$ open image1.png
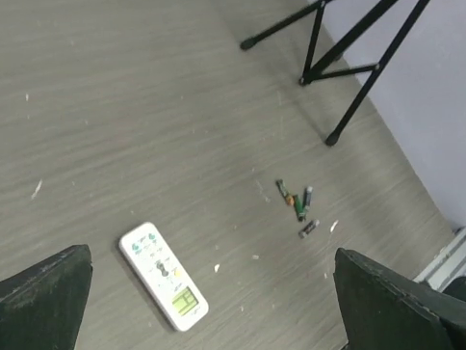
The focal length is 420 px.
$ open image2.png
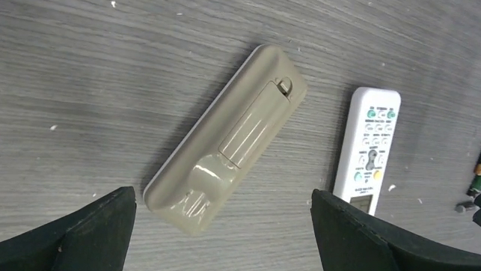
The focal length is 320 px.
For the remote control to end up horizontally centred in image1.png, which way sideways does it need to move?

Right.

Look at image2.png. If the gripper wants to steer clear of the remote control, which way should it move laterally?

Left.

